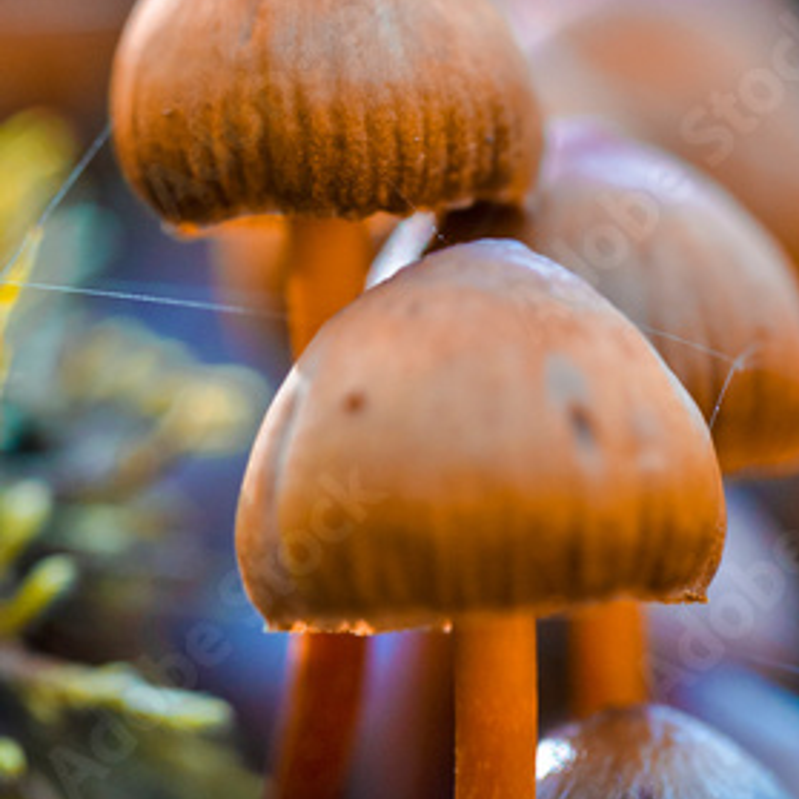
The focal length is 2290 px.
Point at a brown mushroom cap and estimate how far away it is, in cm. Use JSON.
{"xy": [479, 459], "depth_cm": 8.8}
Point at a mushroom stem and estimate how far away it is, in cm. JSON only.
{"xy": [319, 654], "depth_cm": 11.8}
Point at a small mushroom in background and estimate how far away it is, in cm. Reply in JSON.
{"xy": [319, 147], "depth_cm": 10.5}
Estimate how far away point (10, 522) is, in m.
0.129
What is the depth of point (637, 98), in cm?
17.1
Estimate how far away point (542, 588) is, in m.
0.089
